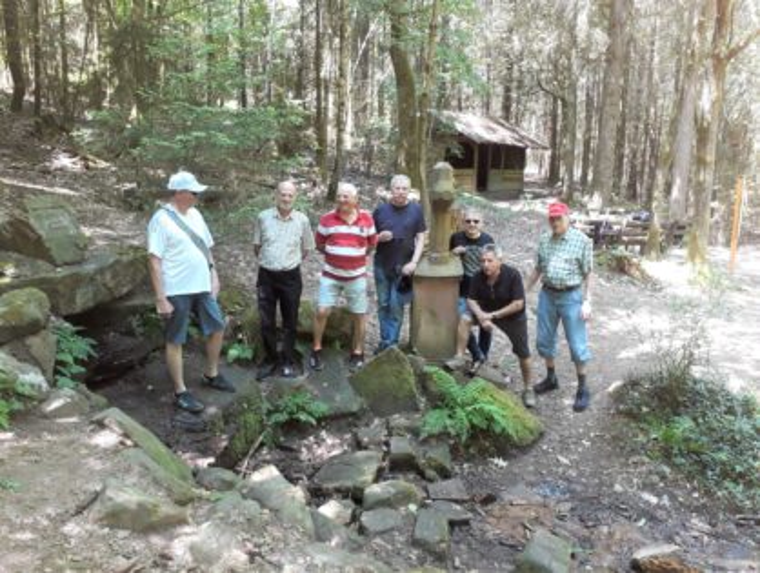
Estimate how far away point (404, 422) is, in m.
4.85
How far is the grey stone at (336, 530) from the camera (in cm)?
322.0
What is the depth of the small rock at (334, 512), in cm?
317.1
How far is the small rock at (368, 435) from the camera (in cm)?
440.0
